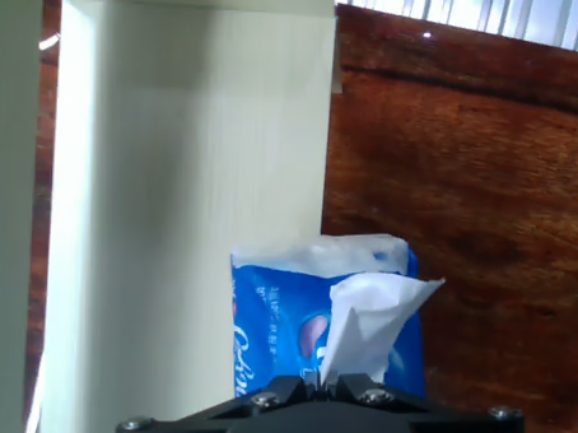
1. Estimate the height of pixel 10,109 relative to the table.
0.323 m
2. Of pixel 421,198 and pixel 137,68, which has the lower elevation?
pixel 421,198
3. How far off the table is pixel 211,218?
0.260 m
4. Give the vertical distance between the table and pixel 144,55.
0.261 m
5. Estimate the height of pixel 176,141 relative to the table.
0.261 m
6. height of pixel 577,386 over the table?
0.000 m
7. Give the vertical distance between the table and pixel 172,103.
0.261 m
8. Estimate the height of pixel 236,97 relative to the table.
0.261 m
